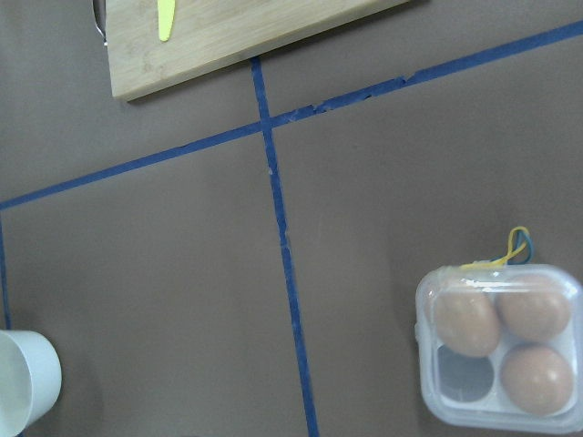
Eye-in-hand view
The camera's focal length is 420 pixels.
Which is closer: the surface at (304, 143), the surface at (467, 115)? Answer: The surface at (467, 115)
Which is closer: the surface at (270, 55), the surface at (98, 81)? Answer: The surface at (270, 55)
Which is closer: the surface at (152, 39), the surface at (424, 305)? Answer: The surface at (424, 305)
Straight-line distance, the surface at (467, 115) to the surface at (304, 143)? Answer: Around 5.4 inches
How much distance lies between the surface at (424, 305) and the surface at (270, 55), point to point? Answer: Around 10.3 inches
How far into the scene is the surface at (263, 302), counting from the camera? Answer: Around 15.6 inches
